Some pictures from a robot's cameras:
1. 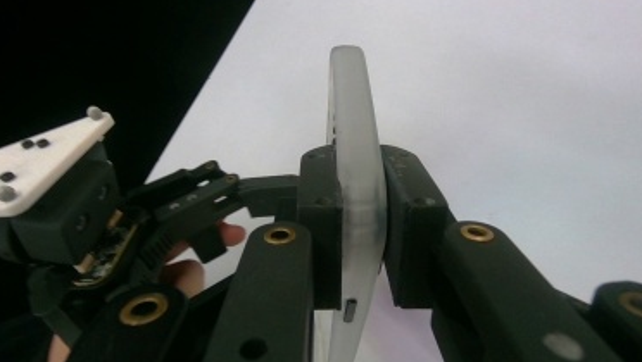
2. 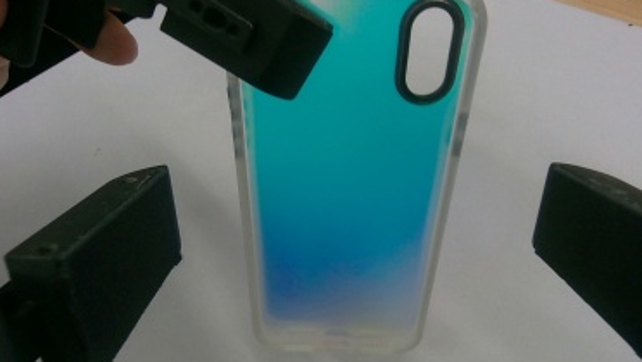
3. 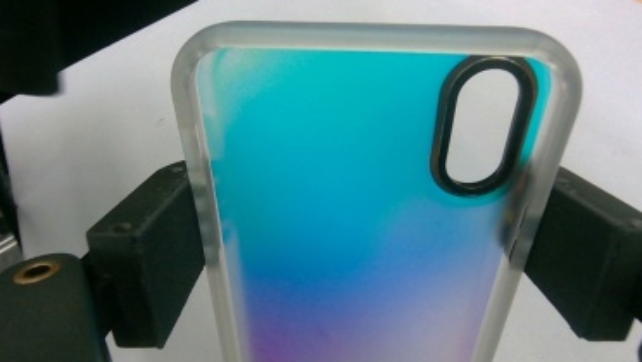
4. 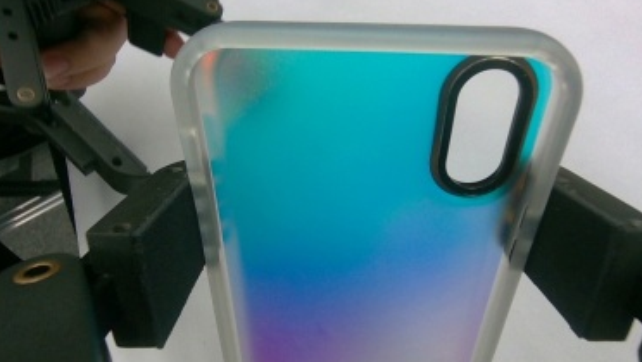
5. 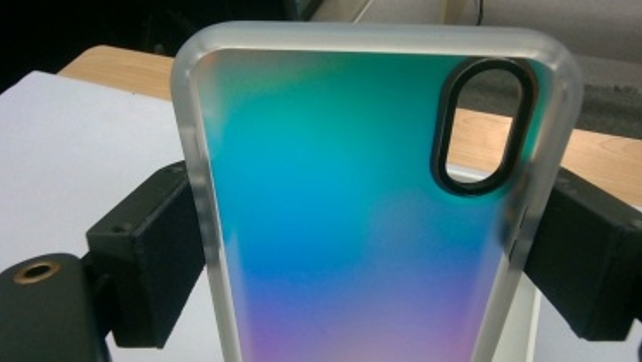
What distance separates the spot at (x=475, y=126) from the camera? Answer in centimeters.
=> 41.2 centimeters.
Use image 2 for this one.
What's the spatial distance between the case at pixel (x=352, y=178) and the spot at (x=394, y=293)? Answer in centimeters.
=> 5.6 centimeters.
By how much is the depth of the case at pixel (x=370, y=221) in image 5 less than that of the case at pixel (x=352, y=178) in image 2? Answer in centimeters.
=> 5.3 centimeters.
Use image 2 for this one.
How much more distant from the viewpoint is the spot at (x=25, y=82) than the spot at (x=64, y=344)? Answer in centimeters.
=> 33.4 centimeters.
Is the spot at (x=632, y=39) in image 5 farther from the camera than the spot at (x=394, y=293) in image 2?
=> Yes.
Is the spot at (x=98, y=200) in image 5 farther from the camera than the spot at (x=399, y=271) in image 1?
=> Yes.
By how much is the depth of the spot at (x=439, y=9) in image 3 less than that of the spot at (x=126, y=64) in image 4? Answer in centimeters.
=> 5.1 centimeters.
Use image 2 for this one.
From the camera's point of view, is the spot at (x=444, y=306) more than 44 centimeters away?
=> No.
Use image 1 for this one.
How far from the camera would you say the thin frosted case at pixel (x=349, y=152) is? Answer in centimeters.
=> 9.7 centimeters.
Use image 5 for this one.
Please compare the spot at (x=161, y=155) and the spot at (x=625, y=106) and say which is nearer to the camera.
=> The spot at (x=161, y=155).
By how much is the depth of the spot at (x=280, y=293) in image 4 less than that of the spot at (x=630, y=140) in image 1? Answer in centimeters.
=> 9.4 centimeters.
